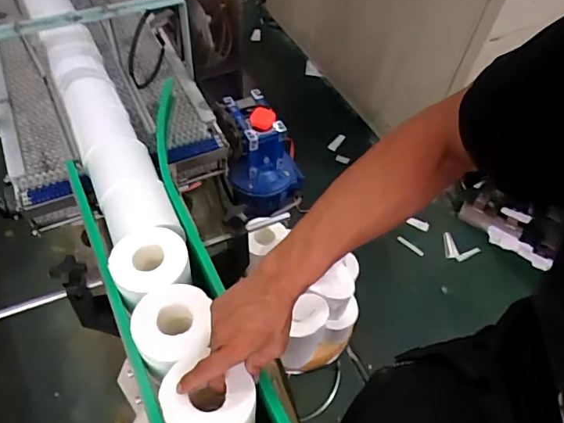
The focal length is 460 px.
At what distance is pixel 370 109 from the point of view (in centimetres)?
199.0

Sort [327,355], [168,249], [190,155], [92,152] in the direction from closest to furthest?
[168,249] < [92,152] < [190,155] < [327,355]

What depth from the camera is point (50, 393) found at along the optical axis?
4.180 feet

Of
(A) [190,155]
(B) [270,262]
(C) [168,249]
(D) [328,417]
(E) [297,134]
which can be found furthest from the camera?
(E) [297,134]

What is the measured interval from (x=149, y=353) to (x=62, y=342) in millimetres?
938

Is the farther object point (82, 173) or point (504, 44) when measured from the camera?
point (504, 44)

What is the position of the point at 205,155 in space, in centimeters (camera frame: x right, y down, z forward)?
(-15.1, -10.9, 89.3)

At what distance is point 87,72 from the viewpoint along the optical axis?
84.5cm

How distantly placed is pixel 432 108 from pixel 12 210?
0.747 metres

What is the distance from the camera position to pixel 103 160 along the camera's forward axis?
0.745m

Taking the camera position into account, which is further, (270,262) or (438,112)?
(270,262)

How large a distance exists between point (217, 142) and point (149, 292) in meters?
0.397

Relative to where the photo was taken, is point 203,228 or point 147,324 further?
point 203,228

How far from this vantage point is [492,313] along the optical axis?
1.557m

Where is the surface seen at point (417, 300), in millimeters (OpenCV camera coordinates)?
(455, 300, 1558)

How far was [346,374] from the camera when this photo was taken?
4.559 feet

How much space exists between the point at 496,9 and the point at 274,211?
853mm

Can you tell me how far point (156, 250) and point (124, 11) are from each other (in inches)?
18.25

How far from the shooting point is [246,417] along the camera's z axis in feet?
1.630

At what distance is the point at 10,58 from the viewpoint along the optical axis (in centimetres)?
98.3

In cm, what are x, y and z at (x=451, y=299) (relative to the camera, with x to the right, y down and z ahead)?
(57.3, 29.8, 156.5)

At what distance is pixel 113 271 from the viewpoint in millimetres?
593

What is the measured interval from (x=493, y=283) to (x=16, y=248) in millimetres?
1627
